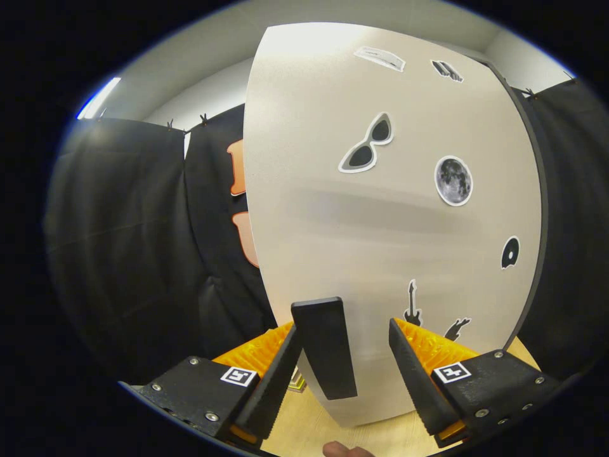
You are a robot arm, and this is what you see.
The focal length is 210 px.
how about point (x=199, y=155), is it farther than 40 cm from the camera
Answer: Yes
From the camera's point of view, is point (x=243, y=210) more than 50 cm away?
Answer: Yes
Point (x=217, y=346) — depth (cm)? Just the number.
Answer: 82.8
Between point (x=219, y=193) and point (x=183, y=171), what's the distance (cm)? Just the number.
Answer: 33.2
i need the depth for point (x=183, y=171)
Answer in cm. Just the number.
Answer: 89.7
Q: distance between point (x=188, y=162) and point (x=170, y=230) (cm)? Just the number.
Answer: 38.5
